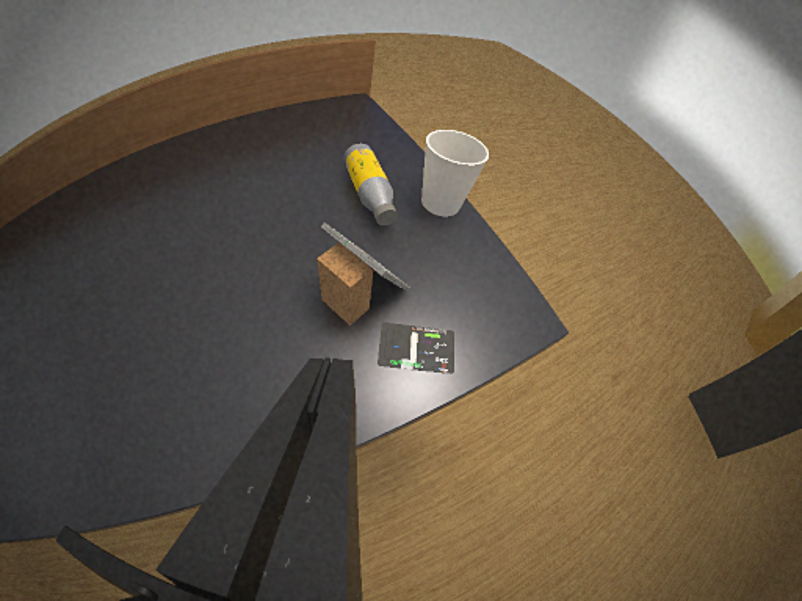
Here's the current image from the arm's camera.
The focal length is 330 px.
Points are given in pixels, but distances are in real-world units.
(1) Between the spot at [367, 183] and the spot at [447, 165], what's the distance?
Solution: 0.12 m
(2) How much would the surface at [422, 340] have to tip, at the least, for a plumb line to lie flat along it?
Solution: 90 degrees
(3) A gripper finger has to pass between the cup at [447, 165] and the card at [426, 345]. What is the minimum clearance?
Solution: 0.19 m
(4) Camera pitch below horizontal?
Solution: 58 degrees
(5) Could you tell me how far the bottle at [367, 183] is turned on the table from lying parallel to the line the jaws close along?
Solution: 69 degrees
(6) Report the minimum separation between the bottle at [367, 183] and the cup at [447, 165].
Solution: 0.05 m
